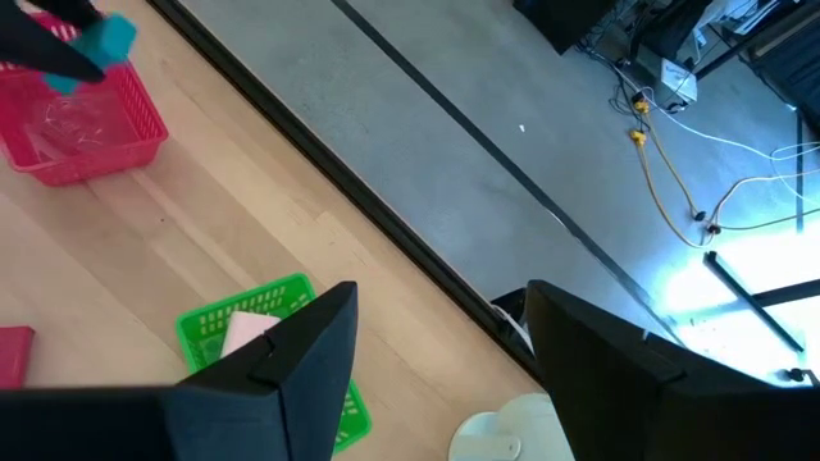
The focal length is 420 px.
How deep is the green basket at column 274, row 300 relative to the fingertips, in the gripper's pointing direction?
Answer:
Around 23.6 centimeters forward.
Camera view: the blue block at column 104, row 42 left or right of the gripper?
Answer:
That's left.
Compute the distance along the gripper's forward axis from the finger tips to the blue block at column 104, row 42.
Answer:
Approx. 18.6 centimeters.
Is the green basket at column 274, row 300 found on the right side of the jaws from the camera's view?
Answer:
no
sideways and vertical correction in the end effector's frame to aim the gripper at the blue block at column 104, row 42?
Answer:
It's 20.1 centimeters left and 7.3 centimeters up in the gripper's frame.
